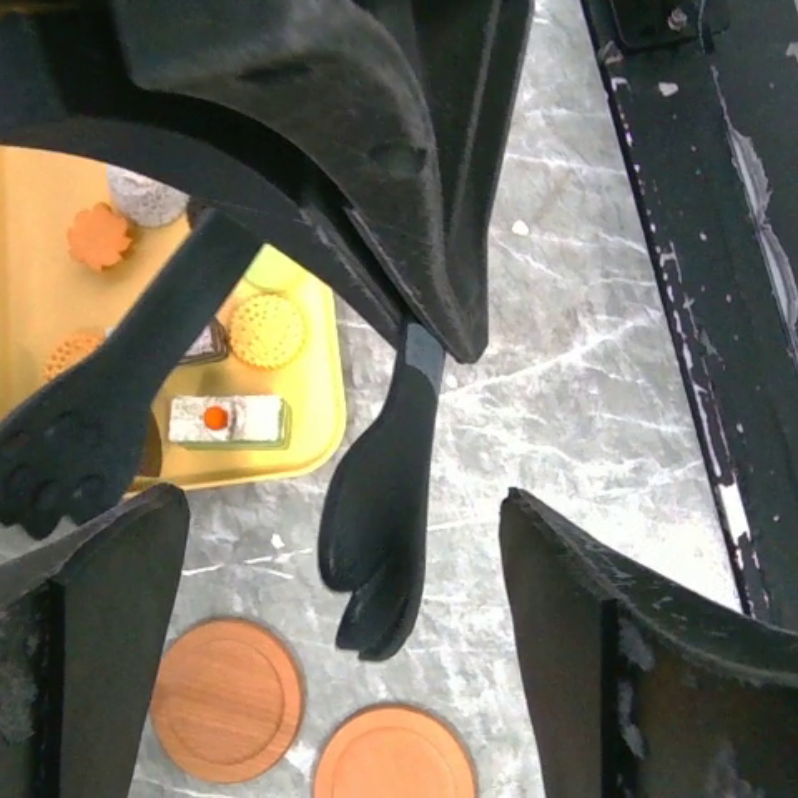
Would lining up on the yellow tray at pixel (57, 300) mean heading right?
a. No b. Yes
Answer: a. No
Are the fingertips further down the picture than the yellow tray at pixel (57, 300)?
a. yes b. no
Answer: a. yes
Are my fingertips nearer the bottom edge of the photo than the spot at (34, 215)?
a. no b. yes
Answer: b. yes
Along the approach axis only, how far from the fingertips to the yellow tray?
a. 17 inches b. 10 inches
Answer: b. 10 inches
